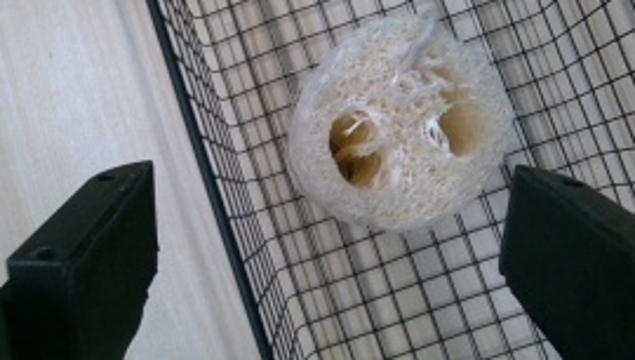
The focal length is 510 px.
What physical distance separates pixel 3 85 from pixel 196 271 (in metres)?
0.127

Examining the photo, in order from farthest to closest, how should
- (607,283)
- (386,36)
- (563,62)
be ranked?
(563,62), (386,36), (607,283)

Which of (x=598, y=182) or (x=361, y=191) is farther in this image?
(x=598, y=182)

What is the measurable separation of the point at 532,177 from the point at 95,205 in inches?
2.92

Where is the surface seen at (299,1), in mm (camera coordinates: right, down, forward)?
(-8, -82, 230)

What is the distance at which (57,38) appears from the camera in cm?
23.0

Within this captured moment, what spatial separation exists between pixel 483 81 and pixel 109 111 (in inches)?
6.51

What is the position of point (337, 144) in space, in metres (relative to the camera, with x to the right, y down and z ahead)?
(0.006, -0.011, 0.157)

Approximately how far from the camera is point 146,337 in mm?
226

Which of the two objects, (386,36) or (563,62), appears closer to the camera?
(386,36)

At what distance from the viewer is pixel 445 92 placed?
14.8 centimetres

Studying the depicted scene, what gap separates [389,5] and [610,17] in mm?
95

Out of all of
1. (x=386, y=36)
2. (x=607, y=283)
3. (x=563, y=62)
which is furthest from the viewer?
(x=563, y=62)

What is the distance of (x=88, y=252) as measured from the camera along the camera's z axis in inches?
2.66

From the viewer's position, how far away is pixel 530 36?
22.9 cm

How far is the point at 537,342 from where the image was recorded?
228mm

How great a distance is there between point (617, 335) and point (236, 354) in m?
0.180

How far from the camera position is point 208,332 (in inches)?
8.93

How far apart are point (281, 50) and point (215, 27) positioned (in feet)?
0.107

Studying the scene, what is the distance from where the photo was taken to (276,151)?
22.9cm

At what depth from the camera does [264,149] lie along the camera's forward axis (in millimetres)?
229

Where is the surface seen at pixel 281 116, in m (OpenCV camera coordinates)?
(-0.017, -0.029, 0.229)
